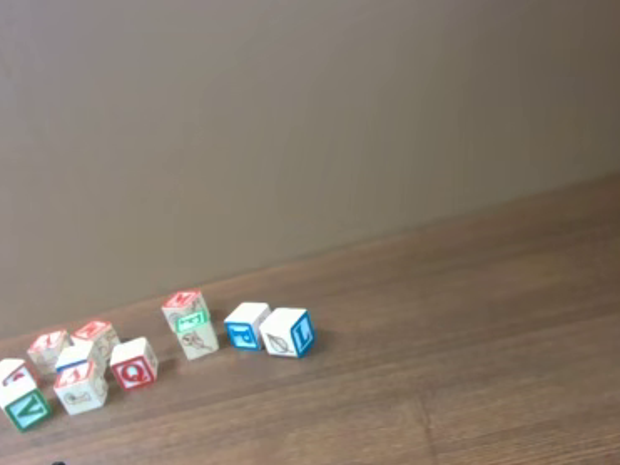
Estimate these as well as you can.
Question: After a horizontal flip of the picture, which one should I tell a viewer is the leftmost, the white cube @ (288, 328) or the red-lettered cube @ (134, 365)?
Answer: The white cube

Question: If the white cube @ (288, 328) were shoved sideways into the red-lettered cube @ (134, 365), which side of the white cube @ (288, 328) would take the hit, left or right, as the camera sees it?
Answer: Left

